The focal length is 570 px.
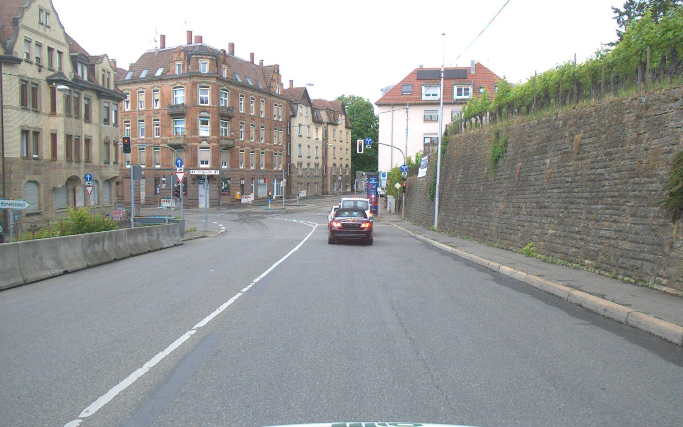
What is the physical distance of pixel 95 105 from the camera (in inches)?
1972

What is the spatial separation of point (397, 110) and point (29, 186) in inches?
1721

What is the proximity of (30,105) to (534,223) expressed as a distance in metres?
37.3

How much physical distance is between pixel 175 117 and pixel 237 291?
65.8m

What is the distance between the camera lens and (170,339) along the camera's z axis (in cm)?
642

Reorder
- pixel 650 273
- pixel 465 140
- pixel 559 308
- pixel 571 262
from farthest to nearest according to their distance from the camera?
1. pixel 465 140
2. pixel 571 262
3. pixel 650 273
4. pixel 559 308

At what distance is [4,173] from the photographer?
38.4 m

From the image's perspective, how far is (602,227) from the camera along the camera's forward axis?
491 inches

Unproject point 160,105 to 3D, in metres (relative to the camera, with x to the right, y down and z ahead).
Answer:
(-23.72, -12.71, 72.93)

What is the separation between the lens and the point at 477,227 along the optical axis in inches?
921

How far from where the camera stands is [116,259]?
16415 millimetres

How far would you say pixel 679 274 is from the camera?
9455mm

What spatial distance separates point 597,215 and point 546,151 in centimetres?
447

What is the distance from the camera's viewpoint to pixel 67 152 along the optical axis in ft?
143

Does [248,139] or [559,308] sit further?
[248,139]

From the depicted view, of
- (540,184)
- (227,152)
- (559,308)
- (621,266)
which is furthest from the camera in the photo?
(227,152)

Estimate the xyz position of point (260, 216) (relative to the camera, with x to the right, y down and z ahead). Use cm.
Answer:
(-830, 62, 5496)

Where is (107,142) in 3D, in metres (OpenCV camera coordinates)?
(-21.45, -5.72, 51.37)

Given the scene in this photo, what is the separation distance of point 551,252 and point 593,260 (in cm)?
249

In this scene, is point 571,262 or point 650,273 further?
point 571,262

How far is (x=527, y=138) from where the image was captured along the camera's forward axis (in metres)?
19.1

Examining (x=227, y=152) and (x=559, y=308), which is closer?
(x=559, y=308)

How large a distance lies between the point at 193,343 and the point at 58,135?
42.2 m
